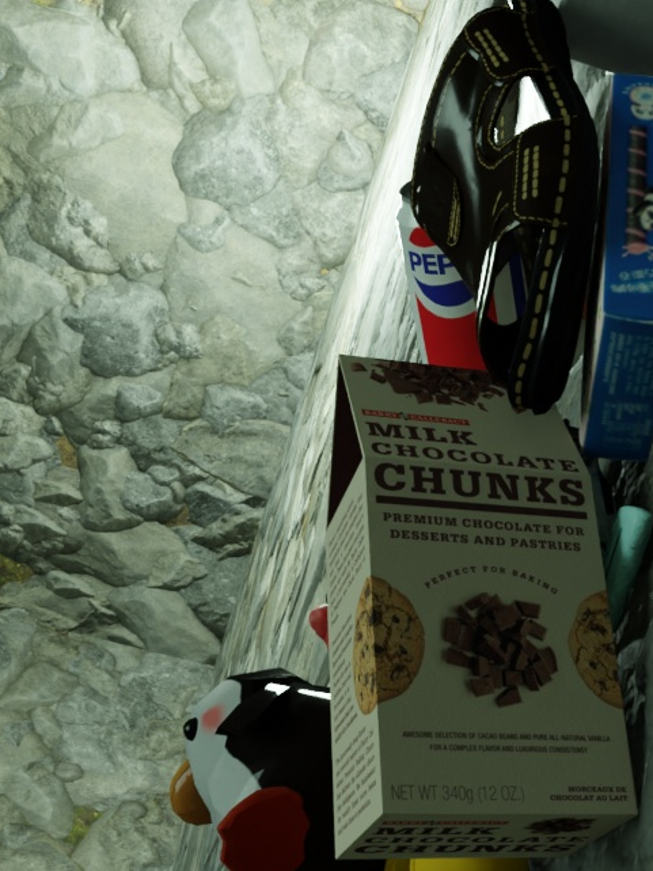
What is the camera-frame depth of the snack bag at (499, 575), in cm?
50.3
